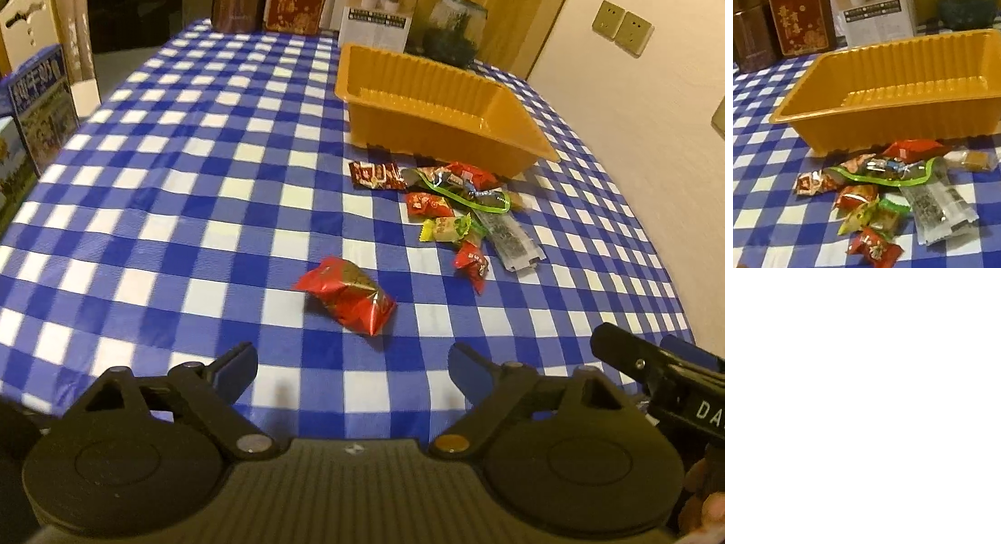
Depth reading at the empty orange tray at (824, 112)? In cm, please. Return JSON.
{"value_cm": 39.3}
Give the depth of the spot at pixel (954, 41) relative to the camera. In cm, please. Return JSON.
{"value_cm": 52.0}
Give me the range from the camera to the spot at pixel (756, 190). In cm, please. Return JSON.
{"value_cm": 42.0}
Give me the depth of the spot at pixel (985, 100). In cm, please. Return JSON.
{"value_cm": 35.8}
